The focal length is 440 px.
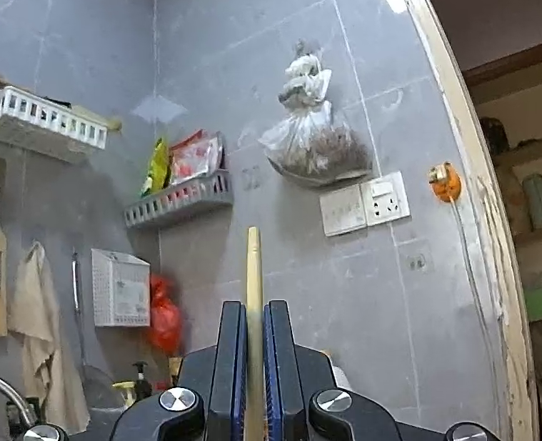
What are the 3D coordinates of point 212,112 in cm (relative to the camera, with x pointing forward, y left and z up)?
(107.6, 14.6, 27.1)

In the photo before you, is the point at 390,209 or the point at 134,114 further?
the point at 134,114

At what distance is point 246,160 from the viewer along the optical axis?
990 millimetres

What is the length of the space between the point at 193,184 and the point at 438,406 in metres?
0.653

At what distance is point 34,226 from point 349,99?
2.286ft

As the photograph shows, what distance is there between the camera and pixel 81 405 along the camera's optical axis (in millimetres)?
714

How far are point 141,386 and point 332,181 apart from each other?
548mm

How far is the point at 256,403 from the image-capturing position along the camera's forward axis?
4.50 inches

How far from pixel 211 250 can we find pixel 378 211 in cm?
40.3

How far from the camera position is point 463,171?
73.4 cm

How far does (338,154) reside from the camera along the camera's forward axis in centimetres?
79.0

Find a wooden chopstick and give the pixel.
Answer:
[254,273]

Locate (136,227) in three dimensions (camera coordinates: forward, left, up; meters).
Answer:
(1.028, 0.323, -0.019)

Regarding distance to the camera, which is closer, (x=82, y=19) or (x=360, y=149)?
(x=360, y=149)

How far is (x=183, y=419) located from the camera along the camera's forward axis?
0.076m

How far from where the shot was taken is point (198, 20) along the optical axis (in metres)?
1.172

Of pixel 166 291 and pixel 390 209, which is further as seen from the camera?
pixel 166 291

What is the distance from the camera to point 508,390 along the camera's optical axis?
62.5 centimetres
